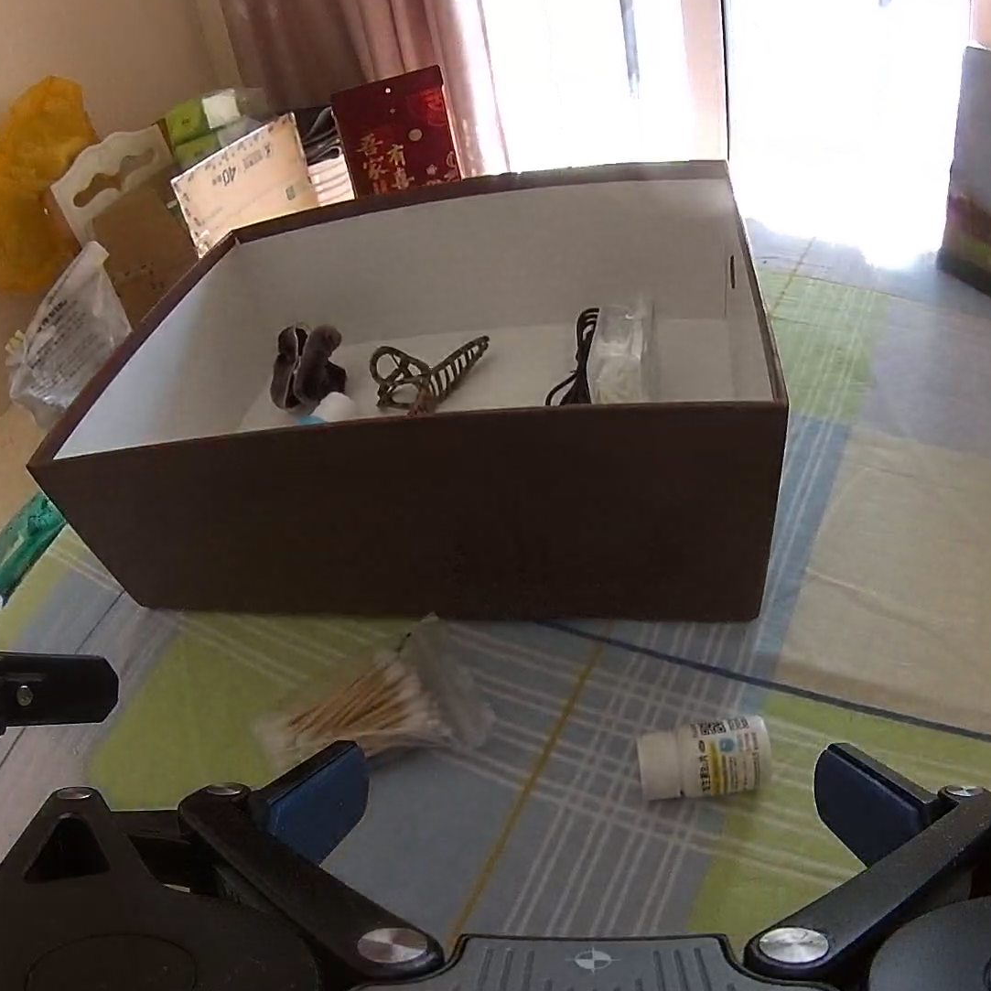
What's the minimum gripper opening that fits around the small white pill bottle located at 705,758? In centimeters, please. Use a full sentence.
Width-wise, the small white pill bottle located at 705,758 comes in at 3 cm.
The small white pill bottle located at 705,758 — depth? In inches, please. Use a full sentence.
From the lens, the small white pill bottle located at 705,758 is about 9 in away.
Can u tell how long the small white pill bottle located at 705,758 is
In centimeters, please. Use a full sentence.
A ruler laid along the small white pill bottle located at 705,758 would read about 5 cm.
